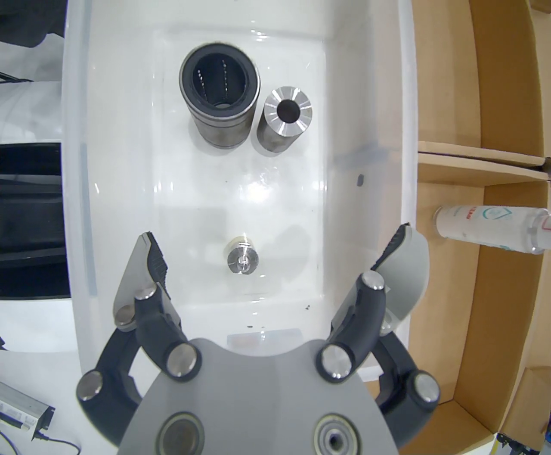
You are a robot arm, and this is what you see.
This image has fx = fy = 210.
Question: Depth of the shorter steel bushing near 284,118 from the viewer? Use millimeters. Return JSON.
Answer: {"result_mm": 164}

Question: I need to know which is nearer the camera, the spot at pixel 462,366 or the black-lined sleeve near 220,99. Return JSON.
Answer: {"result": "black-lined sleeve near 220,99"}

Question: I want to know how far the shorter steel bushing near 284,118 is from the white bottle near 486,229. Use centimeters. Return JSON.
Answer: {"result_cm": 21.5}

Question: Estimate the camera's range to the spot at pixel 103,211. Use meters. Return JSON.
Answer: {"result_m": 0.183}

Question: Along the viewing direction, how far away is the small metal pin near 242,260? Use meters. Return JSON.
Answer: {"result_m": 0.166}

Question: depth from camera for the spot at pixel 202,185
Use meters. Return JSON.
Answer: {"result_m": 0.198}

